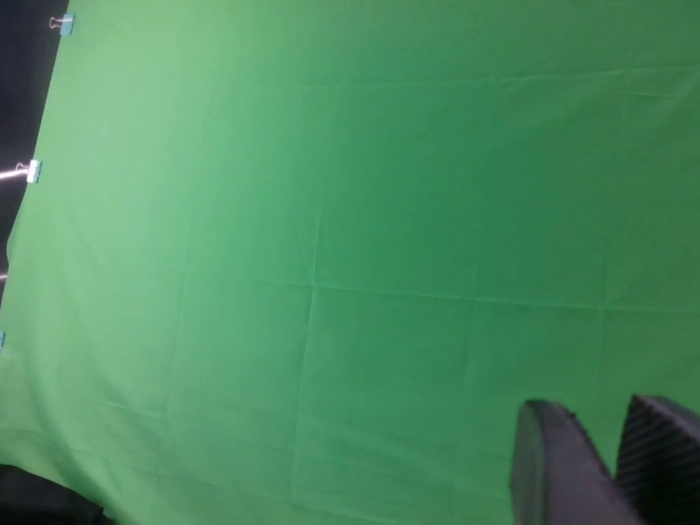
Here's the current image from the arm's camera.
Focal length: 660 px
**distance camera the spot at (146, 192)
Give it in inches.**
34.5 inches.

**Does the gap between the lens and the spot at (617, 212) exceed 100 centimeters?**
No.

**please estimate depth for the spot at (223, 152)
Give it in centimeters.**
83.7 centimeters.

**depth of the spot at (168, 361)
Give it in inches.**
32.5 inches.

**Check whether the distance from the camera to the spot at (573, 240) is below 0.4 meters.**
No.

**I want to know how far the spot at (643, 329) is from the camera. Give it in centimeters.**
62.7 centimeters.

